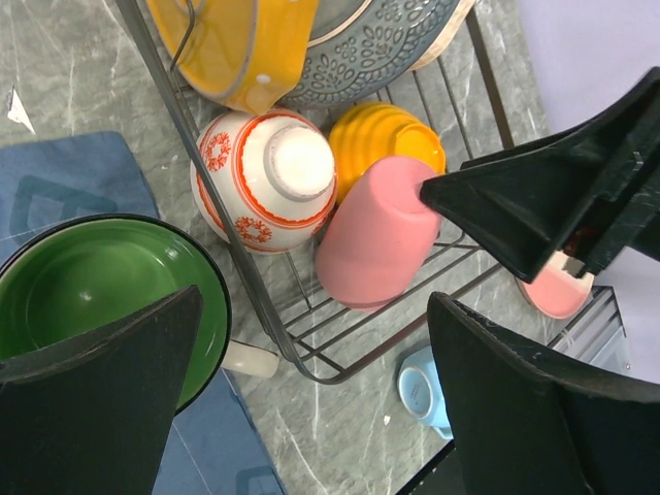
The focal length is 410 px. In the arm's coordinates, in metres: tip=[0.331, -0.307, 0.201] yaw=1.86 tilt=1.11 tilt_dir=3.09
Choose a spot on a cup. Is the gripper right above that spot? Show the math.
Cup: pixel (382, 234)
Where the gripper would land: (187, 297)
Gap right in the picture ≈ 0.085 m
Gap up in the picture ≈ 0.040 m
Picture right, in the arm's axes = (cos(yaw), sin(yaw)) = (cos(1.86), sin(1.86)) = (-0.285, 0.958)
Picture up, in the arm's axes = (-sin(yaw), cos(yaw)) = (-0.958, -0.285)
Move = gap right × picture right + gap up × picture up = 0.085 × (-0.285, 0.958) + 0.040 × (-0.958, -0.285) = (-0.063, 0.070) m
New position = tip + move = (0.331, -0.307) + (-0.063, 0.070) = (0.268, -0.237) m
Length of the move = √((-0.063)² + 0.070²) = 0.094 m
Lined up (within 0.02 m)? 0.094 ≥ 0.02, so no
